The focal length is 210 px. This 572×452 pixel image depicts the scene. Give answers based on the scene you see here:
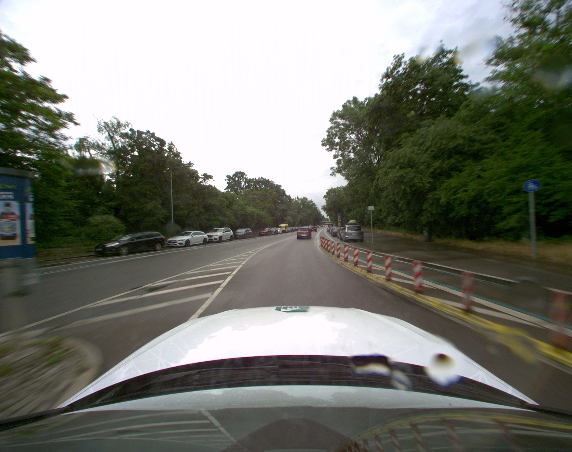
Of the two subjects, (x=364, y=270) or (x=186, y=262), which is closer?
(x=364, y=270)

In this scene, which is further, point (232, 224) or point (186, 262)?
point (232, 224)

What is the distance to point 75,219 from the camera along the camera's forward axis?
665 inches

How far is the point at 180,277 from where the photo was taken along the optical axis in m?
6.69

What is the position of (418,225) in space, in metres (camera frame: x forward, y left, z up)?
(18.02, -10.80, -0.06)

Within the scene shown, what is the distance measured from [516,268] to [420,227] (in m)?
12.6

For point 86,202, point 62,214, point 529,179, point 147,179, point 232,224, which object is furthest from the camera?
point 232,224

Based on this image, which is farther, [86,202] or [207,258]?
[86,202]

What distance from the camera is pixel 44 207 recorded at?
12328 mm

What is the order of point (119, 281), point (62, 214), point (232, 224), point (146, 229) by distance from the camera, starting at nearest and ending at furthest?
point (119, 281), point (62, 214), point (146, 229), point (232, 224)

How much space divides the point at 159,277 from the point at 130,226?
2054 cm

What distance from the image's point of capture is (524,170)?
27.8 ft

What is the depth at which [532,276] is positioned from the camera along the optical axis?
18.1ft

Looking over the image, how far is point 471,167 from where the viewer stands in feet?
35.4

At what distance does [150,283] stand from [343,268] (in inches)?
234

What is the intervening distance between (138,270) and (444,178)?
15.9 m

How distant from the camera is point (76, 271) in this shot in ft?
27.3

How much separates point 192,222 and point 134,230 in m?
7.68

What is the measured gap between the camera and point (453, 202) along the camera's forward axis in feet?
36.8

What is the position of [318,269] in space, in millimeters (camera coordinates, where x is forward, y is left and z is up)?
(7303, -983, -1502)

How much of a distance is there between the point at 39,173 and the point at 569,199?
25025mm

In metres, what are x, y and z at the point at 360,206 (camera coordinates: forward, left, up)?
(47.87, -15.65, 4.07)

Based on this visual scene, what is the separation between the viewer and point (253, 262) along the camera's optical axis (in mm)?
9111
